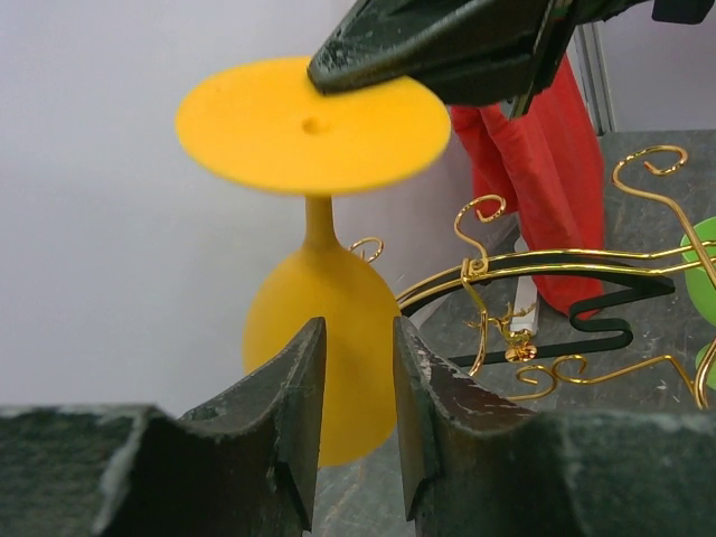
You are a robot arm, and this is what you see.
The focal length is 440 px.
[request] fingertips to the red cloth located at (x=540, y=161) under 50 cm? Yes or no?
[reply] yes
